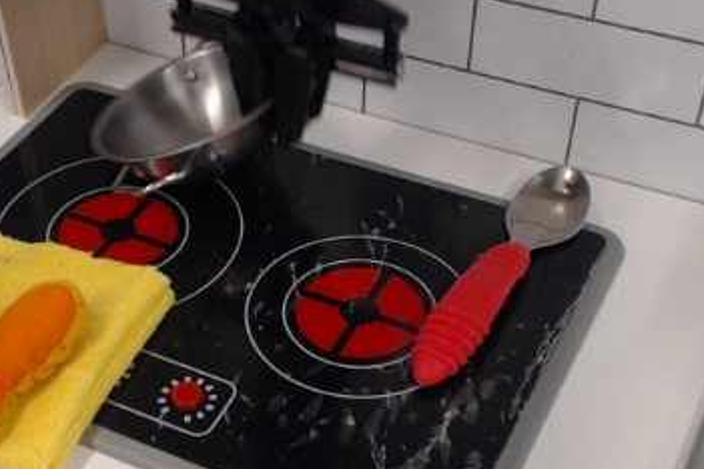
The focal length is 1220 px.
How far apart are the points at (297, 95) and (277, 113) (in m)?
0.039
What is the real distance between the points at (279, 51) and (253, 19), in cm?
1.6
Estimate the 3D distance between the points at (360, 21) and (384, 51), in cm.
1.6
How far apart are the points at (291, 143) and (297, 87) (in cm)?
3.0
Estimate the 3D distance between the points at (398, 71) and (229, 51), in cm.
6.9
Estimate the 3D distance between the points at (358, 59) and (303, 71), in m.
0.022
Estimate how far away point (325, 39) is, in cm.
48.2
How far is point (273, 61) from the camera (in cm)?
50.8
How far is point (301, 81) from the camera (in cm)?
48.6
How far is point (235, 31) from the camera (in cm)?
48.8
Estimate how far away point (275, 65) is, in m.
0.512
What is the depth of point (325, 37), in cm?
48.1
